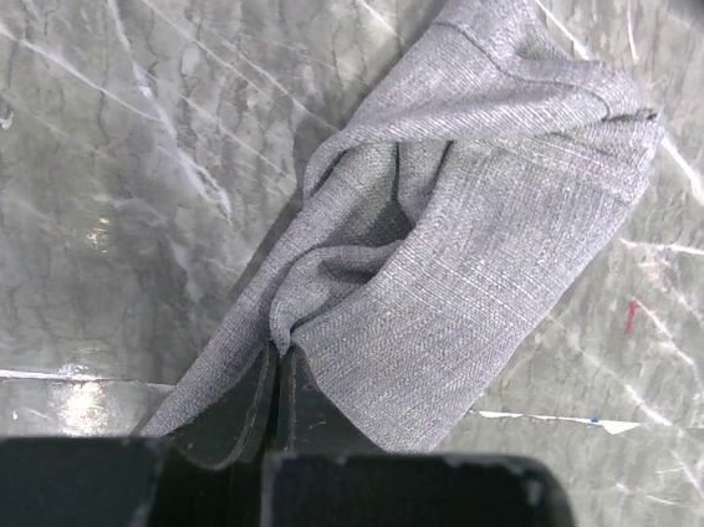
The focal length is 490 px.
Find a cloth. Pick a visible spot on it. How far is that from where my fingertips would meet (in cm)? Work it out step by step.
Where the fingertips would meet: pixel (284, 359), depth ≈ 14.9 cm
Cloth: pixel (493, 162), depth ≈ 13.9 cm
Forward = object depth - fingertip depth = 13.9 - 14.9 = -1.0 cm
Right of the fingertips ≈ 6.0 cm
Down from the fingertips ≈ -5.8 cm
Distance = sqrt(forward^2 + right^2 + down^2) = sqrt((-1.0)^2 + 6.0^2 + (-5.8)^2) = 8.4 cm
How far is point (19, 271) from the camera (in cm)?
13.2
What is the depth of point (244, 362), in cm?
14.9
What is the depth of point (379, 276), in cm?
13.7
